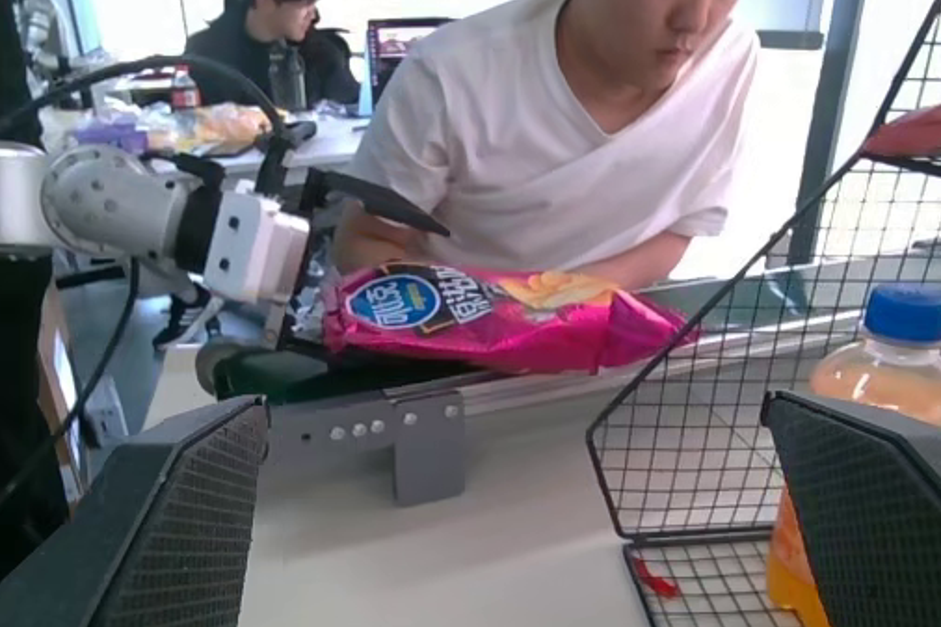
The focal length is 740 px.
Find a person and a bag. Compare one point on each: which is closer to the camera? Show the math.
Person: at (592, 99), depth: about 79.2 cm
Bag: at (491, 311), depth: about 40.8 cm
Depths: 40.8 < 79.2
Closer to the camera: bag
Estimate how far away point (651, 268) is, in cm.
91.5
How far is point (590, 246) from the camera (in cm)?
87.7
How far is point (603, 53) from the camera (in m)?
0.744
